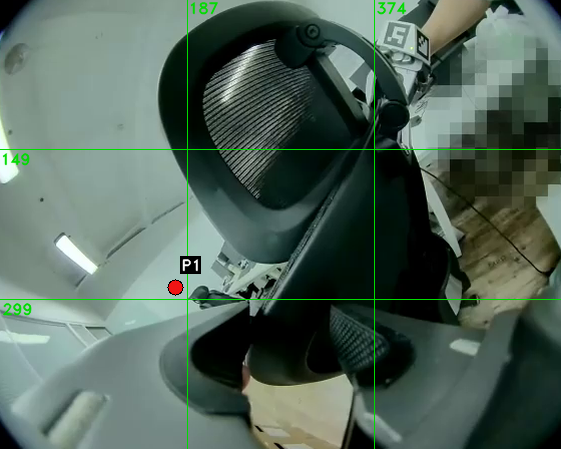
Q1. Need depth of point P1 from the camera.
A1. I'd estimate 8.6 ft.

